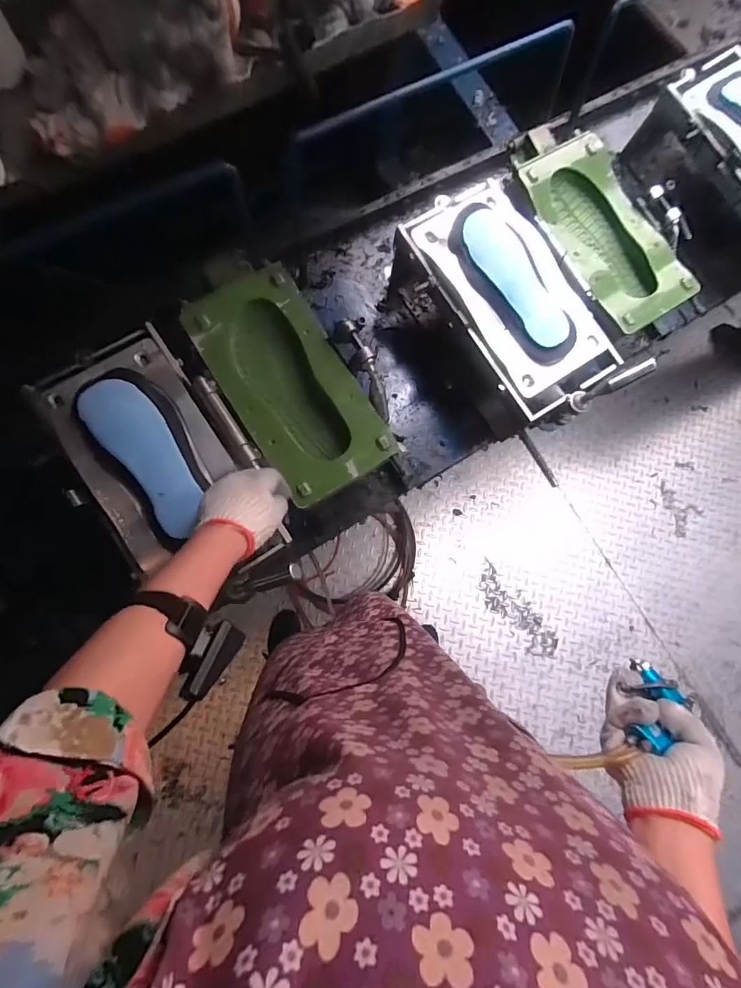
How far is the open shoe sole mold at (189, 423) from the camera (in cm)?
62.9
